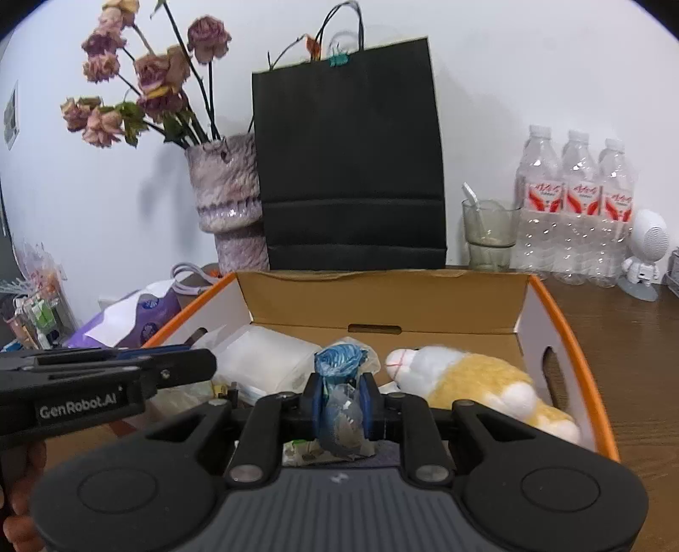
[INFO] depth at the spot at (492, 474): 5.2 centimetres.
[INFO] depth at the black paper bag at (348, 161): 36.8 centimetres.
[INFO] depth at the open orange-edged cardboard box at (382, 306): 32.8 centimetres.
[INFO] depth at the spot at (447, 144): 40.9 centimetres.
